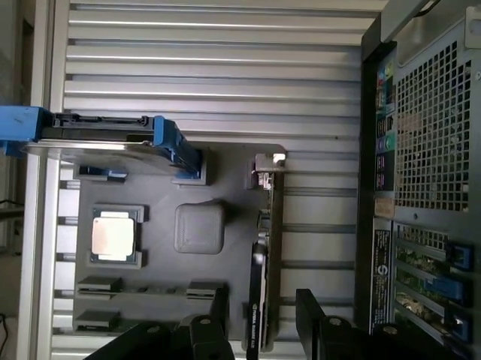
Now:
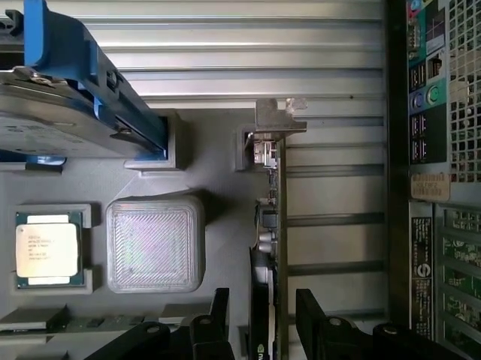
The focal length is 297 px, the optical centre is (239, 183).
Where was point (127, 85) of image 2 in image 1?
[184, 139]
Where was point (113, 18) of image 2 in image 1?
[166, 75]
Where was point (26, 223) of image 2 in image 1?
[100, 216]
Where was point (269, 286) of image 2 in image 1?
[262, 266]
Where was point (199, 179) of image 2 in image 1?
[220, 193]
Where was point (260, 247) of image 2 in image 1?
[258, 241]
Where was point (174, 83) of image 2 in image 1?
[206, 122]
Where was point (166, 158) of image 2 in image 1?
[199, 177]
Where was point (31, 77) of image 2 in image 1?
[149, 145]
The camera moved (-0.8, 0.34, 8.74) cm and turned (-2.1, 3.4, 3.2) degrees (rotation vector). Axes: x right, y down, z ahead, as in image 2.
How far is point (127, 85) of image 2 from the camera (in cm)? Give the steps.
Same point in image 1: (184, 139)
Lens distortion: small
Corrected for the turn = (184, 139) rotated by (2.1, -3.4, -3.2) degrees = (162, 131)
Disparity in y = 131 - 85 = 46 px
Pixels from centre = 131 - 183 = -52 px
Depth = (focal length · move down - pixels from centre · move ahead) / disparity = (297 · 0.34 - (-52) · 8.74) / 46 = (100.98 - (-454.48)) / 46 = 555.46 / 46 = 12.1 cm
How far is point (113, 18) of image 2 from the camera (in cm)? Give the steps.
Same point in image 1: (166, 75)
Lens distortion: small
Corrected for the turn = (166, 75) rotated by (2.1, -3.4, -3.2) degrees = (139, 65)
Disparity in y = 65 - 18 = 47 px
Pixels from centre = 65 - 183 = -118 px
Depth = (focal length · move down - pixels from centre · move ahead) / disparity = (297 · 0.34 - (-118) · 8.74) / 47 = (100.98 - (-1031.32)) / 47 = 1132.3 / 47 = 24.1 cm
